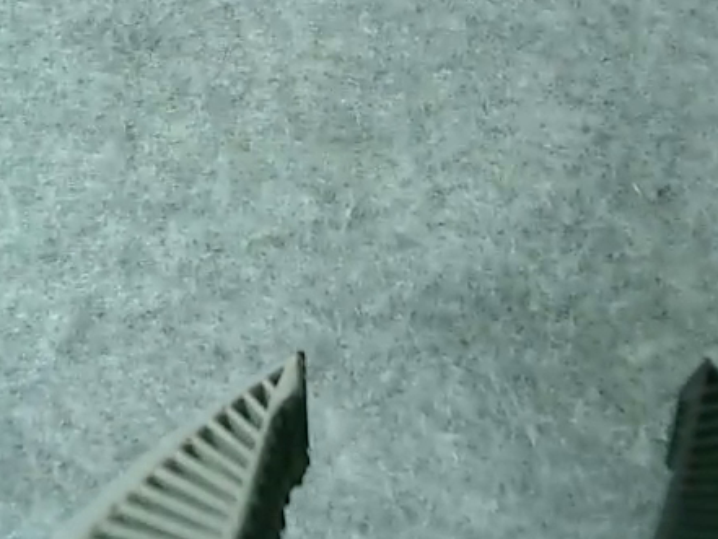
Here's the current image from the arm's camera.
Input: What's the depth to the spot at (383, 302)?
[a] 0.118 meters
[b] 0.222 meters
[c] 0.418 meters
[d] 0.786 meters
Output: b
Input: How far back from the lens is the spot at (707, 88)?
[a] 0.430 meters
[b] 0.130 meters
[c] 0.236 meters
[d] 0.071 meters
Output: c
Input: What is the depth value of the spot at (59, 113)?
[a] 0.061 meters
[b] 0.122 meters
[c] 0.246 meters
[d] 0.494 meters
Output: c
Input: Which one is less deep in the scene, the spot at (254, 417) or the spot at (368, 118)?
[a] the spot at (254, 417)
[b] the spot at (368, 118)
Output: a
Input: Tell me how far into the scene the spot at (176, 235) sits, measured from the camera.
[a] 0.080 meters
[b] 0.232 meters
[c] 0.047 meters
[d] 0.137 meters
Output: b
